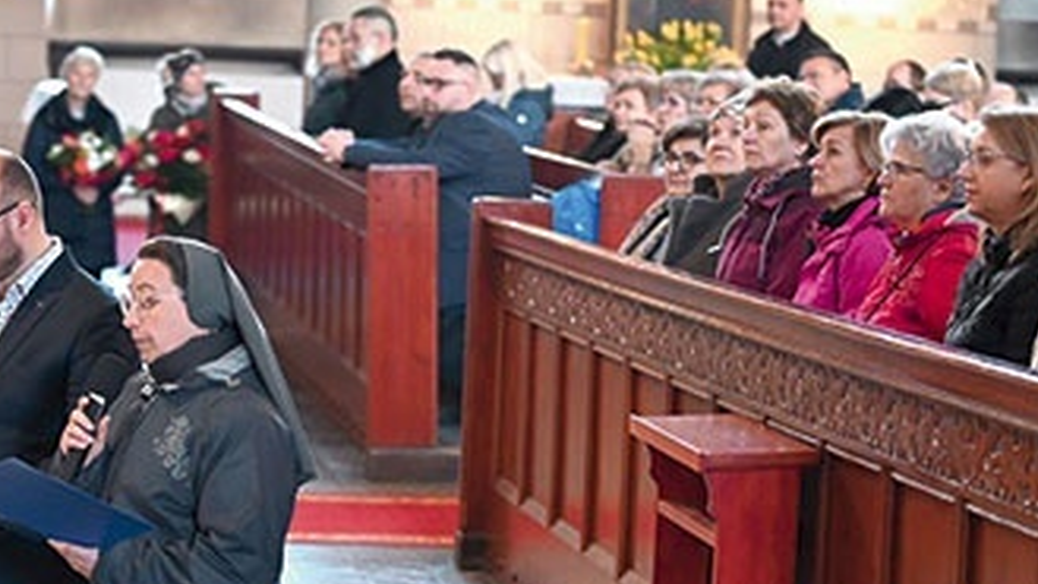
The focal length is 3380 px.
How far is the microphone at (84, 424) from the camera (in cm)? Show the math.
Opposite edges: (100, 394), (64, 480)
True span across the view: about 17.3 cm
Span in pixels = sqrt((100 - 64)^2 + (480 - 394)^2) = 93 px
Distance from the camera = focal length * true span / span in pixels = 3380 * 17.3 / 93 = 628.8 cm
